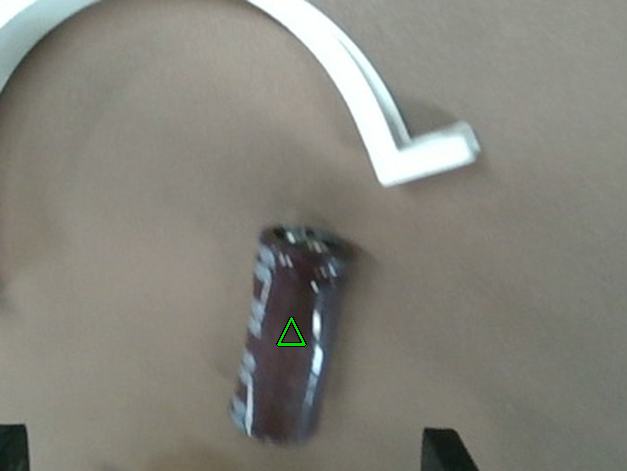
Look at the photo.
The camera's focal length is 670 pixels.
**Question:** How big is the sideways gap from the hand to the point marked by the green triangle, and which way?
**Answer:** Something like 1.7 cm right.

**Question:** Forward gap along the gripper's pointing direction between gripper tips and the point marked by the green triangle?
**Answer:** The point marked by the green triangle: 3.3 cm.

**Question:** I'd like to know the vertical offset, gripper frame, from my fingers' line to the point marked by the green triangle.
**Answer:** Around 2.5 cm up, I think.

